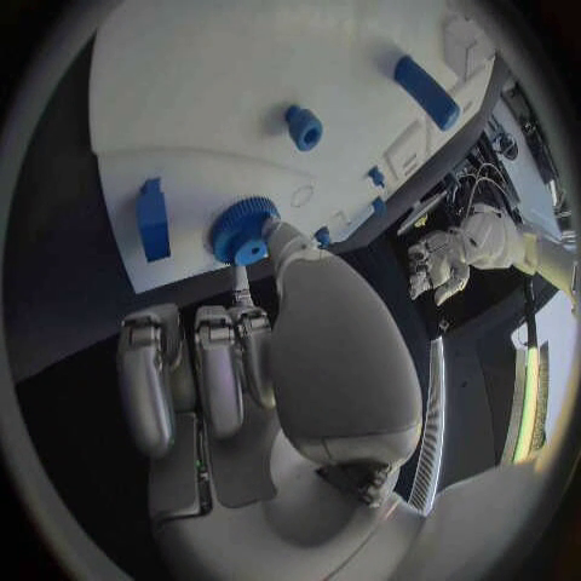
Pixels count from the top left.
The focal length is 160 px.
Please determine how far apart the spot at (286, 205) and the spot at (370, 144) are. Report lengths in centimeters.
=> about 9.4 cm
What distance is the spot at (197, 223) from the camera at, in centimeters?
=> about 9.9 cm
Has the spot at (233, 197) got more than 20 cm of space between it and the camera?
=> nope
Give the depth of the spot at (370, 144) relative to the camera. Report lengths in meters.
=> about 0.116 m
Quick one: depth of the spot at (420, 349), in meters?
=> about 1.476 m
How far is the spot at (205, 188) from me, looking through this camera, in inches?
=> about 3.2 in
